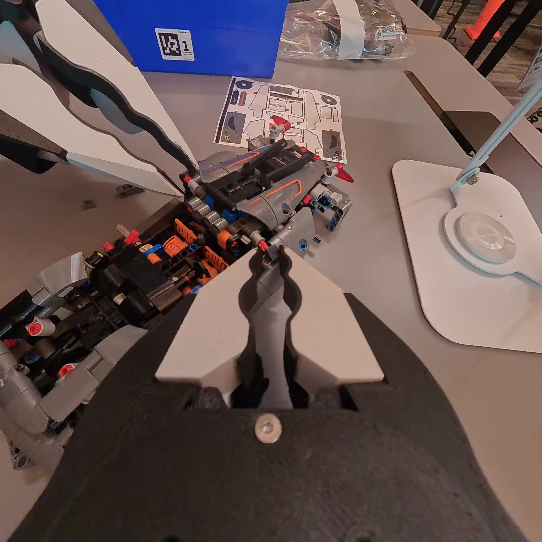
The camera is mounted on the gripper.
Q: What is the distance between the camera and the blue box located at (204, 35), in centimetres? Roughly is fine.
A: I'd estimate 28 cm.
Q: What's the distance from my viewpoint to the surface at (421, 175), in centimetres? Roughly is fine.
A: About 28 cm.
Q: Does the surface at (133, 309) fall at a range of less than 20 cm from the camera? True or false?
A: True.
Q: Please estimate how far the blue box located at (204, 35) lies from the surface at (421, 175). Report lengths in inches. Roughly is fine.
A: It's about 13 in.
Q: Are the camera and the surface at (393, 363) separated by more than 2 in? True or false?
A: True.
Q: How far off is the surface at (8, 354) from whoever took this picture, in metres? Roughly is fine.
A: I'd estimate 0.12 m.
